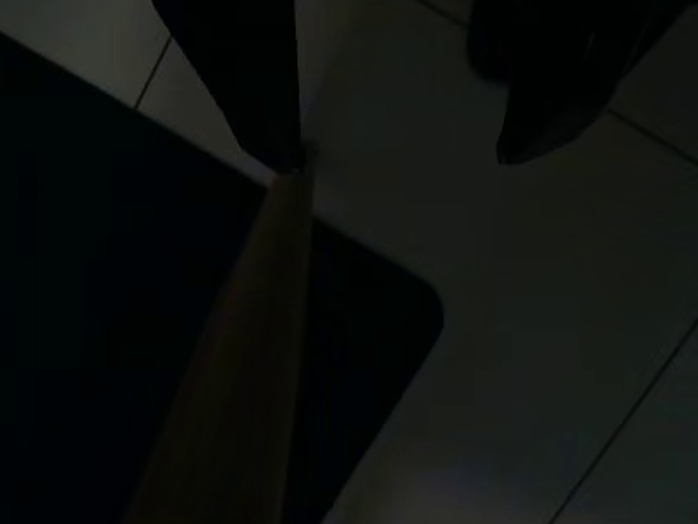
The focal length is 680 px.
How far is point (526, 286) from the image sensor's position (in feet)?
2.256

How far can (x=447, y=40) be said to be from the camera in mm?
652

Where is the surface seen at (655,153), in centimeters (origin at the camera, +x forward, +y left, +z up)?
(64.6, -29.2, 10.4)

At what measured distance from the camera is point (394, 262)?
2.295 ft

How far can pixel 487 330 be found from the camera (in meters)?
0.702

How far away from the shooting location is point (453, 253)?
691mm

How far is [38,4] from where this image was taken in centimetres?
71.0

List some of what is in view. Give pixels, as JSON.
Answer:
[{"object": "table leg", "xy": [220, 406]}]

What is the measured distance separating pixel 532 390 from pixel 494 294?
4.31 inches

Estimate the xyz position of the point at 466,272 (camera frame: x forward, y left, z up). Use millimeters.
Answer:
(693, -119, -10)

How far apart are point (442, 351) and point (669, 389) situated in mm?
230

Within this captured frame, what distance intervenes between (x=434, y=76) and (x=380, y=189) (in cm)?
12.3

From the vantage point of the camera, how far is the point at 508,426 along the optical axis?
71.9cm

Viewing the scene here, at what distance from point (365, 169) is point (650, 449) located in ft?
1.348

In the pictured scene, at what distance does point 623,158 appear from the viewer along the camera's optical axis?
0.651 metres
